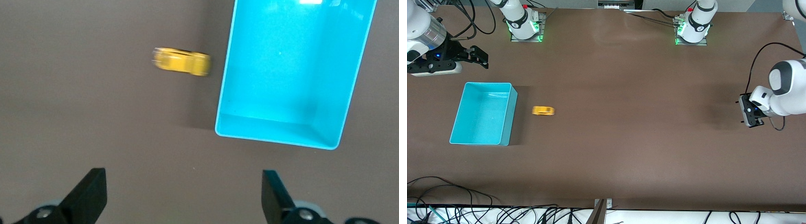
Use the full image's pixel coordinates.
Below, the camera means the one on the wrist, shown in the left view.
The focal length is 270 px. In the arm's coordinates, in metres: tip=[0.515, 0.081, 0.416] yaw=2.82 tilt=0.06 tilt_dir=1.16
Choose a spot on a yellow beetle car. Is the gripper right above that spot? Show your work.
Yellow beetle car: pixel (182, 61)
Going straight down, the gripper lands at: (198, 74)
Offset right in the picture ≈ -0.032 m
Offset up in the picture ≈ 0.028 m
Picture right, in the arm's axes = (cos(yaw), sin(yaw)) = (cos(2.82), sin(2.82)) = (-0.949, 0.316)
Picture up, in the arm's axes = (-sin(yaw), cos(yaw)) = (-0.316, -0.949)
Move = offset right × picture right + offset up × picture up = -0.032 × (-0.949, 0.316) + 0.028 × (-0.316, -0.949) = (0.022, -0.037) m
Target = tip + move = (0.515, 0.081) + (0.022, -0.037) = (0.537, 0.044) m
Length of the move = √(0.022² + (-0.037)²) = 0.043 m
Lined up (within 0.02 m)? 0.043 ≥ 0.02, so no
